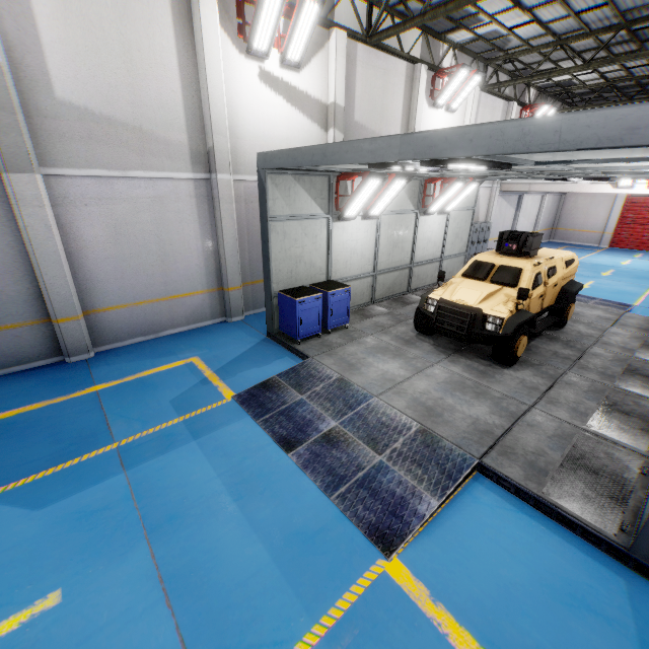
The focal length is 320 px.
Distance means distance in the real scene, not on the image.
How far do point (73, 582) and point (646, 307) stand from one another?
16876 mm

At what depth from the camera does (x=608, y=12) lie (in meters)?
10.5

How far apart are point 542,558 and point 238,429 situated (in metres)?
4.45

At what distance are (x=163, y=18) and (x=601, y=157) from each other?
28.6ft

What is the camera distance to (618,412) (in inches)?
229

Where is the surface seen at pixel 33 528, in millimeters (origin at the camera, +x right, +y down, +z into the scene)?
(-3508, 2467, 3918)

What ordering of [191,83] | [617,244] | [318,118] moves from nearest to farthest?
[191,83] → [318,118] → [617,244]

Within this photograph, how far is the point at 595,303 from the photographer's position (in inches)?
456

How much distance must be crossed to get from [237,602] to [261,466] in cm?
172

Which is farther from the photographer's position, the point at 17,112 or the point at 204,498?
the point at 17,112

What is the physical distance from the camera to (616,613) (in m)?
3.22

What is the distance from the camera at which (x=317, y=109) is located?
987cm

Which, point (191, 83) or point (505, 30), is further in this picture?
point (505, 30)

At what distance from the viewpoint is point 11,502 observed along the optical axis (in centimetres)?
423

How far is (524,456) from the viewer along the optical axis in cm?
482

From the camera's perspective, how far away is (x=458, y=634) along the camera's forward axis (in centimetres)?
305

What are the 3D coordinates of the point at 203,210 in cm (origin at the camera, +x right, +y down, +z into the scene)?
(-322, -303, 863)

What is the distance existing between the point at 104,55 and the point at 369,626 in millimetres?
10184

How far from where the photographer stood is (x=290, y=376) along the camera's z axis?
6.90 meters

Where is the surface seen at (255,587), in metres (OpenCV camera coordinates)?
(-0.72, 2.74, 3.38)

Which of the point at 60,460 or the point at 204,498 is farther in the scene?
the point at 60,460

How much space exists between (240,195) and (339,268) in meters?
3.46

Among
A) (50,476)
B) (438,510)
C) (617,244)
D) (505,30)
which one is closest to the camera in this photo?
(438,510)
